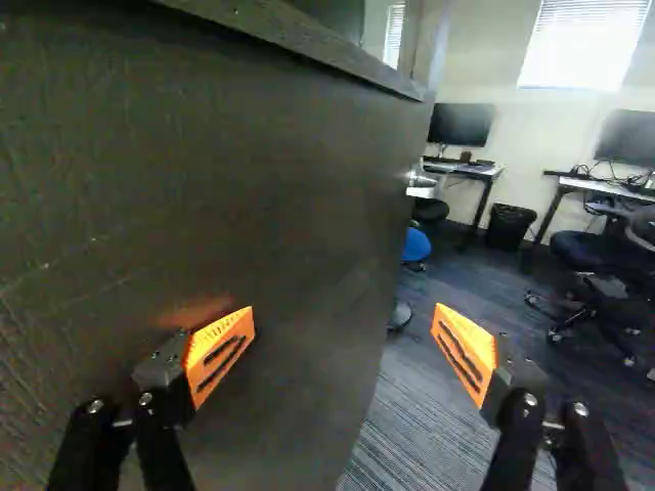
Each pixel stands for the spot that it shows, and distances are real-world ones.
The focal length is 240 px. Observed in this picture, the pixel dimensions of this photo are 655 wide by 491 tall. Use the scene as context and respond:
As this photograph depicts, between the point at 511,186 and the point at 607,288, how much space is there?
1468 mm

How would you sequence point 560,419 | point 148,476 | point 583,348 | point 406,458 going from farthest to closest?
point 583,348 > point 406,458 > point 560,419 > point 148,476

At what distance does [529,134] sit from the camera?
7.210 feet

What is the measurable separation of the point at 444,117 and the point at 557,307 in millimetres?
1920

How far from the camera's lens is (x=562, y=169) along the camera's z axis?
6.998ft

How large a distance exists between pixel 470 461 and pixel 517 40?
3032 mm

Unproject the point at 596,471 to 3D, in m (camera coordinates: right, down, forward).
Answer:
(0.087, 0.072, 0.076)

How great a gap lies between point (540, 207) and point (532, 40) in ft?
4.647

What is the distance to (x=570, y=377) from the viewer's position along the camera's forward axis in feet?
4.012

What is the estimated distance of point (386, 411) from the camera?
3.456ft

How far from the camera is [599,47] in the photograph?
5.670 feet

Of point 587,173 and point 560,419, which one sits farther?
point 587,173

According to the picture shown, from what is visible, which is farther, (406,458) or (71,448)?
(406,458)

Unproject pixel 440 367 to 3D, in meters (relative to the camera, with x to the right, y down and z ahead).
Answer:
(0.536, 0.572, 1.251)

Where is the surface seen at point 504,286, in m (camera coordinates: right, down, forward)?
(1.313, 0.240, 1.902)

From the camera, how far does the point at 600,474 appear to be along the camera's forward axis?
0.075 meters

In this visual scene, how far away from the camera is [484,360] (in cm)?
12.3

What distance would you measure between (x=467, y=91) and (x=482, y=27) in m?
0.503

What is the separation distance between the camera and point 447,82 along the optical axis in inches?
96.32

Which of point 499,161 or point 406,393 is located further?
point 499,161

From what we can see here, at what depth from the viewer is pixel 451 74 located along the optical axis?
240.4 centimetres

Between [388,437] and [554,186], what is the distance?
8.438ft

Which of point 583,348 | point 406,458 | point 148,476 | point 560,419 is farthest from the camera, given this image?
point 583,348
